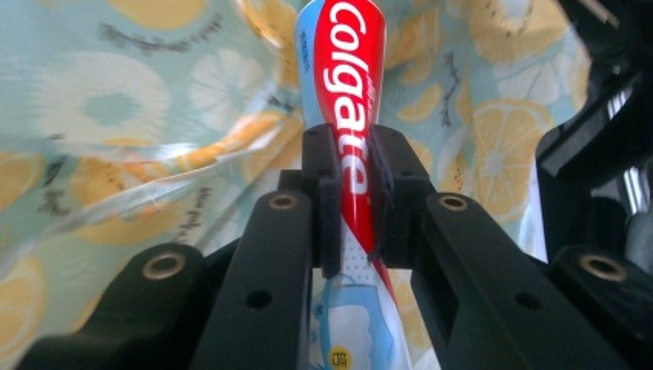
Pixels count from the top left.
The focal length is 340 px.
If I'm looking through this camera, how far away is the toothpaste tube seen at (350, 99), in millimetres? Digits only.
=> 107
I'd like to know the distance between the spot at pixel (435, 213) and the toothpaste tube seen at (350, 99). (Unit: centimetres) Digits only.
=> 5.1
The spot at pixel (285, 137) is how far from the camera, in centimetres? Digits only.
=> 19.7
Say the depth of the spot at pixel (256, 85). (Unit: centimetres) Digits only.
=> 21.0
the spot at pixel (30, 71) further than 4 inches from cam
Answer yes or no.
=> yes
